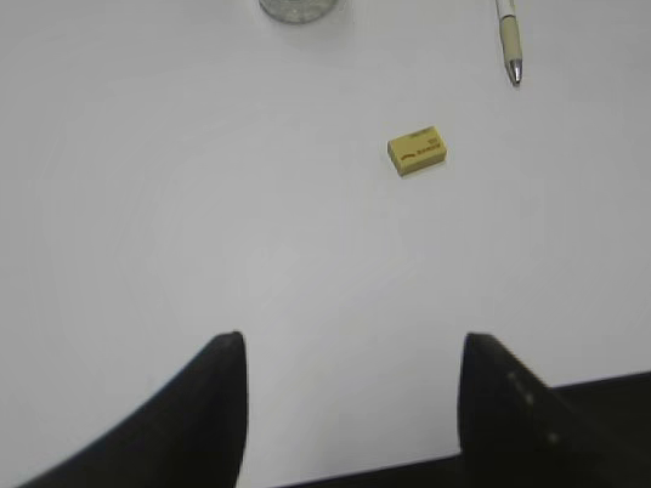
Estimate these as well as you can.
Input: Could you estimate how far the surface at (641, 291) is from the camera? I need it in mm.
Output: 340
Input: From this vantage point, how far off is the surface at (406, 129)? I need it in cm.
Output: 38.7
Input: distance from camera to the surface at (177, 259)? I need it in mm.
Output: 352
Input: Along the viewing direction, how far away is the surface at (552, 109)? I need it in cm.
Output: 39.1
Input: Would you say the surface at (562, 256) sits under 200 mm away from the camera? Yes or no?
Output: no
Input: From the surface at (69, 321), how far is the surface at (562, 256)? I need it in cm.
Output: 28.3
